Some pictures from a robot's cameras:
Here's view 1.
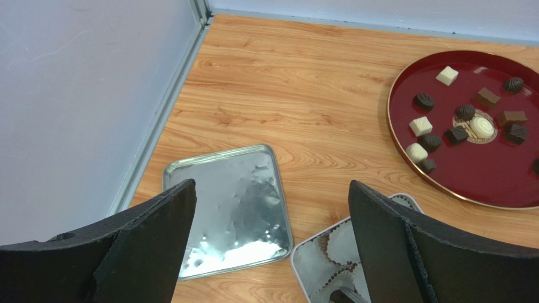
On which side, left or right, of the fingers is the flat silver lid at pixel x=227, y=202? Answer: left
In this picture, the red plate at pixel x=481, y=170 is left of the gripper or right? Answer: right
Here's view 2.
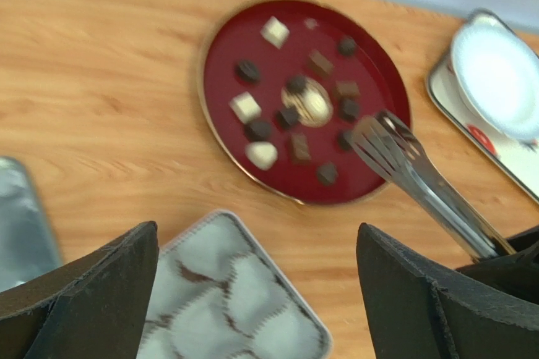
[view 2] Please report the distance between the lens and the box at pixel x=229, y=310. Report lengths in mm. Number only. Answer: 397
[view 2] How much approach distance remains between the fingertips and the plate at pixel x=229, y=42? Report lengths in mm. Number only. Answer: 402
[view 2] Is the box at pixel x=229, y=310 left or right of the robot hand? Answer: left
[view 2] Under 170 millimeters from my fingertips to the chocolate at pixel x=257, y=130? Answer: No
